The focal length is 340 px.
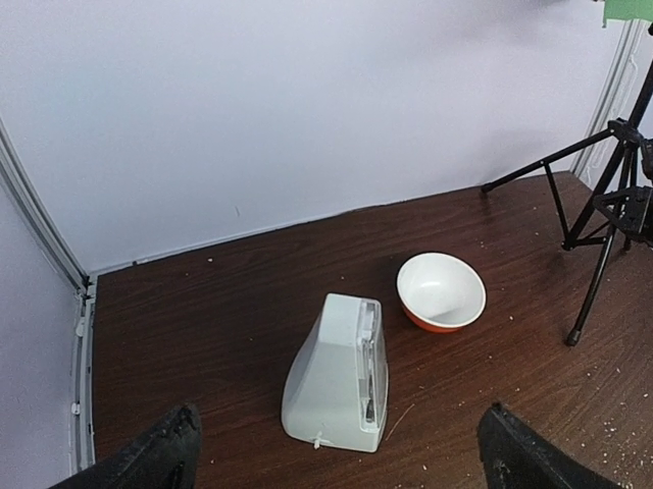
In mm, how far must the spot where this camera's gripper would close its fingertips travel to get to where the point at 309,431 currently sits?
250

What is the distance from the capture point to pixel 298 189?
53.9 centimetres

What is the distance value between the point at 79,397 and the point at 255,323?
0.913 ft

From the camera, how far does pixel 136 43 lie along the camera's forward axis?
30.3 cm

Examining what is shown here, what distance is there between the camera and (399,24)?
399 millimetres

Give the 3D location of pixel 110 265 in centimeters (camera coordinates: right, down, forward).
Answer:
(-38.5, 1.8, 50.0)

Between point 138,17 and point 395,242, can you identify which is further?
point 395,242

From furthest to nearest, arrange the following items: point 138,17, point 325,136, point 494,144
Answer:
1. point 494,144
2. point 325,136
3. point 138,17

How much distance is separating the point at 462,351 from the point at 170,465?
407 mm

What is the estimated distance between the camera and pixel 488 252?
541 mm

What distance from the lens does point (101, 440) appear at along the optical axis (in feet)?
1.000

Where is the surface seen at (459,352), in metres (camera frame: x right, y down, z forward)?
(0.160, 0.128, 0.414)

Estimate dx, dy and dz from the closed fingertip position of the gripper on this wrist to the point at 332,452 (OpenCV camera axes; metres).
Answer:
(-0.005, 0.161, 0.234)

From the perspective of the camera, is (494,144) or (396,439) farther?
(494,144)

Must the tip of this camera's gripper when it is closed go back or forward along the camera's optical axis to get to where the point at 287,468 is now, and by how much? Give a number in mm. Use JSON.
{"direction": "forward", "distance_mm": 220}

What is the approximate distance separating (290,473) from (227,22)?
1.683 feet

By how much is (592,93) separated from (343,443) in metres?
0.896

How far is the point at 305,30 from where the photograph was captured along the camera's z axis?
370 mm

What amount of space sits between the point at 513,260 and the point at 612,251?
11.07 inches

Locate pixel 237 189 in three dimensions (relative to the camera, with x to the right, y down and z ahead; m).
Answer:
(-0.150, -0.098, 0.499)

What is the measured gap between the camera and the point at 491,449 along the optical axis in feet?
0.269

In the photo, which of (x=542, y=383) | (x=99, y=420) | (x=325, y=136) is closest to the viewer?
(x=99, y=420)

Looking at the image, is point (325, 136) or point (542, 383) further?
point (325, 136)

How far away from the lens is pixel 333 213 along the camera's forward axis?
1.951 feet

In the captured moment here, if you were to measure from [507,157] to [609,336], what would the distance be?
421 mm

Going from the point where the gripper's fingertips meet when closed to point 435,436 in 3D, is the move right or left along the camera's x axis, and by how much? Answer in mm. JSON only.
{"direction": "right", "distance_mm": 111}

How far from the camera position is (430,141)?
562 millimetres
